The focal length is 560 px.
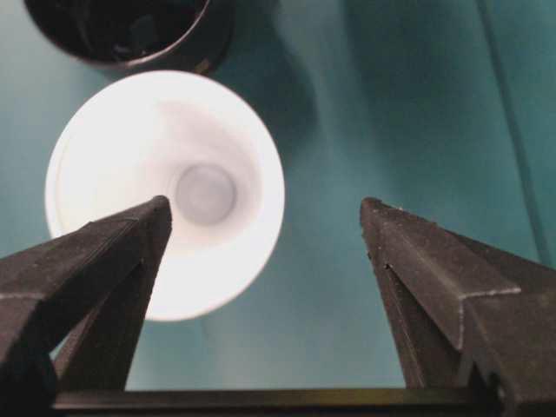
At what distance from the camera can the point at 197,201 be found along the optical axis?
0.865 feet

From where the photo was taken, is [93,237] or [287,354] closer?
[93,237]

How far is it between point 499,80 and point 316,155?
0.293ft

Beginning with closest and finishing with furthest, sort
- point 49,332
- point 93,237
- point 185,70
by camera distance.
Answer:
point 49,332, point 93,237, point 185,70

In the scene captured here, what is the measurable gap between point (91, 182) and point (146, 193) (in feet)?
0.12

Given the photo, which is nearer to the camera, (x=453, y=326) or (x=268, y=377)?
(x=453, y=326)

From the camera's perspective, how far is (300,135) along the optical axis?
26.2 cm

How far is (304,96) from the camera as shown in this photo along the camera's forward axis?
262 mm

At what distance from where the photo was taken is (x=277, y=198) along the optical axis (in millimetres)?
195

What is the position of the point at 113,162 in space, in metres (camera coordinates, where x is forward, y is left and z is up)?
(0.219, 0.062, 0.021)

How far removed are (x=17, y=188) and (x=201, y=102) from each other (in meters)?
0.12

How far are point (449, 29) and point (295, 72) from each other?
72mm

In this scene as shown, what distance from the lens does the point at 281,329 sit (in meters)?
0.26

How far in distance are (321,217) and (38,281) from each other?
0.18 meters

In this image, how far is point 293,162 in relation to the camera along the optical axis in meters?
0.26

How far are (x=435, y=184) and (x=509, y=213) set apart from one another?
3.6 cm

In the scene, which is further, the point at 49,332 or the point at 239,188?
the point at 239,188

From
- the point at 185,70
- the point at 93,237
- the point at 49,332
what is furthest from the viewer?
the point at 185,70

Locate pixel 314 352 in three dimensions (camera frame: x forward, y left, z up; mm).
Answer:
(264, -19, -63)

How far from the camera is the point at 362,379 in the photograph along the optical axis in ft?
0.86

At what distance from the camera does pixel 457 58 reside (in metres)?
0.26

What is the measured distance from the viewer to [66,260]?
96mm

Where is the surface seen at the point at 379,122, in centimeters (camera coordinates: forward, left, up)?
(26.0, -4.8, 4.4)
